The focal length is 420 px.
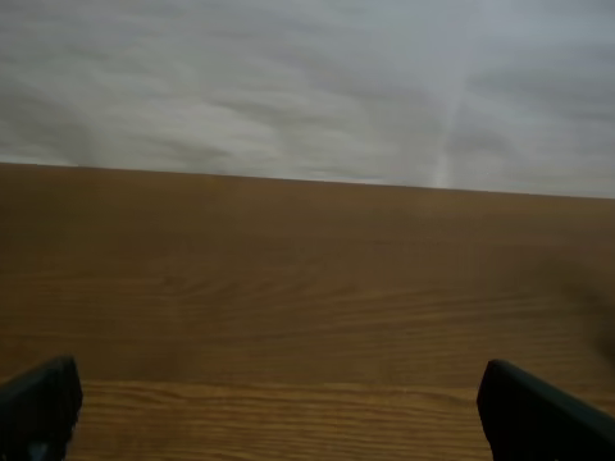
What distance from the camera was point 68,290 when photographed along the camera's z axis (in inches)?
14.47

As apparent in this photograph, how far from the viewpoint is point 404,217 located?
57.3 cm

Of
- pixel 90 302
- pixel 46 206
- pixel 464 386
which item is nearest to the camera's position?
pixel 464 386

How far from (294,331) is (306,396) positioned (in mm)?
66

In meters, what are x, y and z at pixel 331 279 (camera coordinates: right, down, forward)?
(0.024, 0.051, 0.430)

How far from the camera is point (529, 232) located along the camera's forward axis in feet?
1.876

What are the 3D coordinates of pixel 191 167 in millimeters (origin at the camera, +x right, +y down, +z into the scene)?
(-178, -97, 624)

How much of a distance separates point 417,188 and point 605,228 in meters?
0.257

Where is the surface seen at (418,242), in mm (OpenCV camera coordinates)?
(133, 15, 515)

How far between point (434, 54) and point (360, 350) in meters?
0.424

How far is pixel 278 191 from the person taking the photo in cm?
60.4

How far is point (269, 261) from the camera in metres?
0.444

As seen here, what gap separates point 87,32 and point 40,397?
569mm

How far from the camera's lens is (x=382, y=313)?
39.2 cm

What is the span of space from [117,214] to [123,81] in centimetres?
19.2

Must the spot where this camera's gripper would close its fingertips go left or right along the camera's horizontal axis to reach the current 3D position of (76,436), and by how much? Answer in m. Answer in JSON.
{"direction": "left", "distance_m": 0.141}

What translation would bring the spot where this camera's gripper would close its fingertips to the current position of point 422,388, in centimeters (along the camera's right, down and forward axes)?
(9.4, 8.4, 22.4)

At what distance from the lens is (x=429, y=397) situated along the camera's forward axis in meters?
0.314

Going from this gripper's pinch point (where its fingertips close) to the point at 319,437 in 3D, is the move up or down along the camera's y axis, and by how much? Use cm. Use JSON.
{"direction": "down", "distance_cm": 10.1}

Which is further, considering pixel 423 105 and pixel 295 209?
pixel 423 105

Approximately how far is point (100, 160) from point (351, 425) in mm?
525

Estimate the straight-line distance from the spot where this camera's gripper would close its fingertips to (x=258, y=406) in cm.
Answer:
21.3

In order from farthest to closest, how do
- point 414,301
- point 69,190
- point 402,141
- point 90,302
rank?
point 402,141 > point 69,190 > point 414,301 > point 90,302

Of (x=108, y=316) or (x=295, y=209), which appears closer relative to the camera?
(x=108, y=316)

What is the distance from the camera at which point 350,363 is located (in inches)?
13.14

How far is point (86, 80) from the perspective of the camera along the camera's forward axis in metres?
0.542

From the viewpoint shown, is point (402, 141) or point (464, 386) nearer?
point (464, 386)
